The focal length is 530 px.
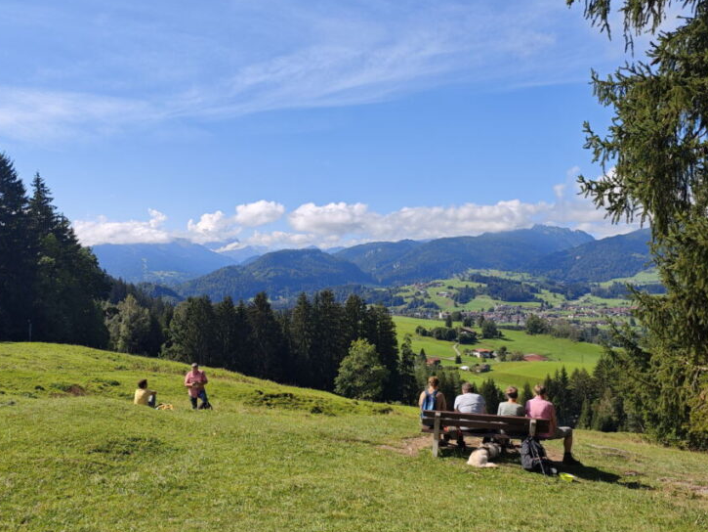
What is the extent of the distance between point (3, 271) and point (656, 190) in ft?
278

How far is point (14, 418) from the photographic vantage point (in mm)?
16020

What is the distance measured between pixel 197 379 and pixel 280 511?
50.6 feet

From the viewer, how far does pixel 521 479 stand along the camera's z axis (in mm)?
13411

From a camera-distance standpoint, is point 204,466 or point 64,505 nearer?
point 64,505

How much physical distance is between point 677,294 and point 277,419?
17.4 m

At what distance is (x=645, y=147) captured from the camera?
34.4 feet

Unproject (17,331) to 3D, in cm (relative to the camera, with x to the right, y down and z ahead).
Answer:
(-4745, 907, 7332)

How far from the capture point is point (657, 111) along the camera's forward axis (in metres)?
10.7

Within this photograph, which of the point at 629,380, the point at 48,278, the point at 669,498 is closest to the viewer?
the point at 669,498

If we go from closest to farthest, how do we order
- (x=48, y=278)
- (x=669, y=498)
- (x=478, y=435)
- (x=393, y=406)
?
(x=669, y=498) → (x=478, y=435) → (x=393, y=406) → (x=48, y=278)

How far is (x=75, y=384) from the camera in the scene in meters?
33.3

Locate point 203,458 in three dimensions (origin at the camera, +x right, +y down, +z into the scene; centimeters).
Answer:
(-391, 493, 1383)

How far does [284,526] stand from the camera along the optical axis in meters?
9.36

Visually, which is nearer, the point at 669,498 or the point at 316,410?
the point at 669,498

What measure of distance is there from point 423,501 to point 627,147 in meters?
8.12

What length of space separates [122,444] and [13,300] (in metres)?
73.0

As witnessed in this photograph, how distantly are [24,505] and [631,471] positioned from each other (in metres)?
15.3

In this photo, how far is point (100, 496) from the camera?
10672mm

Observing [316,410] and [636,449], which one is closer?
[636,449]

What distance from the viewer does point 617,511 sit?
11.2 m

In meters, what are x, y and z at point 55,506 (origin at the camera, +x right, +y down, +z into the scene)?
(-5.61, 4.47, 9.92)

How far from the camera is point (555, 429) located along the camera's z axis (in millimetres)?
14830
